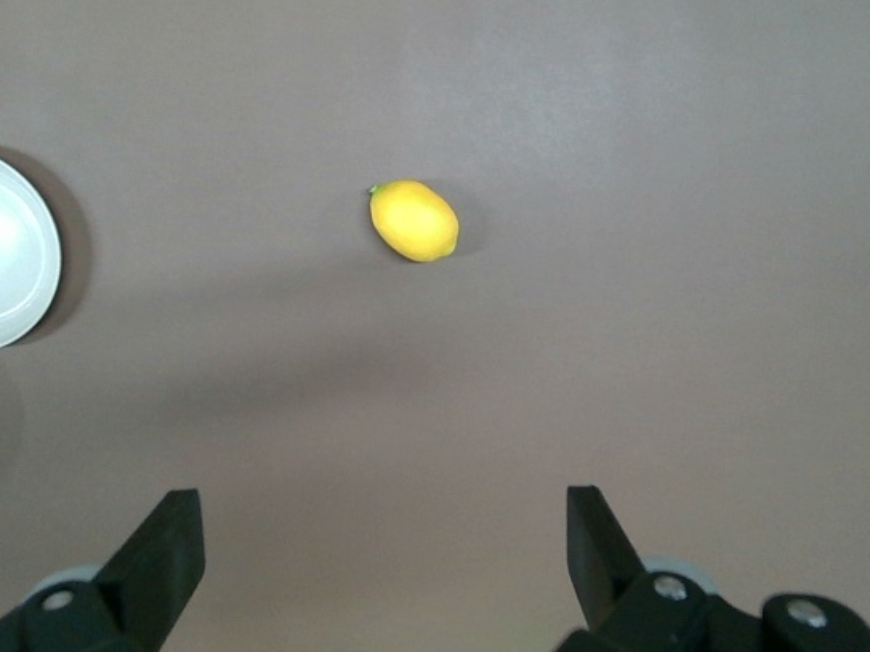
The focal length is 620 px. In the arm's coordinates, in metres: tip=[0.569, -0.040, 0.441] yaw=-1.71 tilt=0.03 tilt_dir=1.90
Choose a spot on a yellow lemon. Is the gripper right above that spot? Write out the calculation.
Yellow lemon: pixel (415, 223)
Spot straight below the gripper: (422, 274)
Offset right in the image ≈ -0.005 m
Offset up in the image ≈ 0.051 m
Image right, in the arm's axes = (cos(yaw), sin(yaw)) = (cos(-1.71), sin(-1.71)) = (-0.139, -0.990)
Image up, in the arm's axes = (-sin(yaw), cos(yaw)) = (0.990, -0.139)
Move = offset right × image right + offset up × image up = -0.005 × (-0.139, -0.990) + 0.051 × (0.990, -0.139) = (0.051, -0.002) m
Goal = tip + move = (0.569, -0.040) + (0.051, -0.002) = (0.620, -0.042) m
Distance to move = √(0.051² + (-0.002)²) = 0.051 m
Lined up (within 0.02 m)? 0.051 ≥ 0.02, so no
